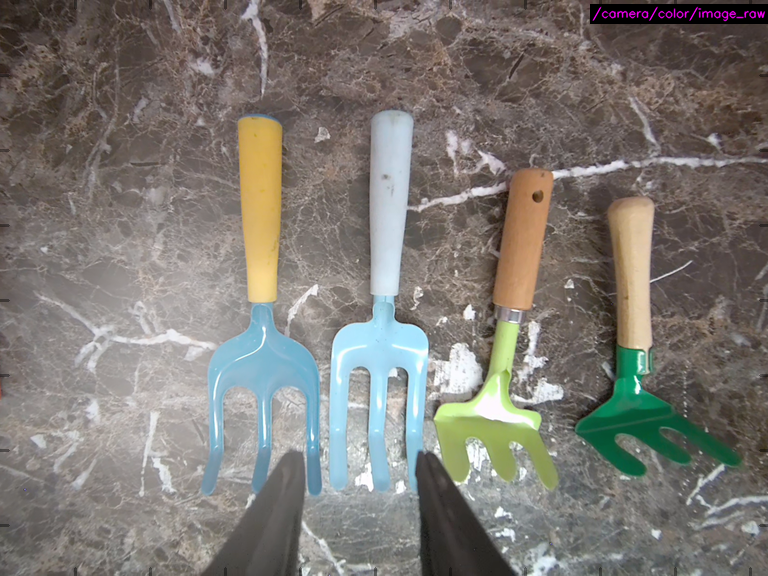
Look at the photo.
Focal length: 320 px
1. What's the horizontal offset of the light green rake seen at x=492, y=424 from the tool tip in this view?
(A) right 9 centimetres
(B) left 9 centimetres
(A) right 9 centimetres
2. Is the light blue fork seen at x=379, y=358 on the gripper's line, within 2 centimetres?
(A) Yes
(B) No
(B) No
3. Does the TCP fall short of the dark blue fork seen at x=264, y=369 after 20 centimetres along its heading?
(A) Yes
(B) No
(B) No
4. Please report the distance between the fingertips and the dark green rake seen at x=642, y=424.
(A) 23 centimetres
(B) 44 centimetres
(A) 23 centimetres
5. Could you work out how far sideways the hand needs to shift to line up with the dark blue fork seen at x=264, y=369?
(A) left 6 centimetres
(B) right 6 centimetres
(A) left 6 centimetres
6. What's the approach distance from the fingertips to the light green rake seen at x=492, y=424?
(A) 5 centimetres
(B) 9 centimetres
(B) 9 centimetres
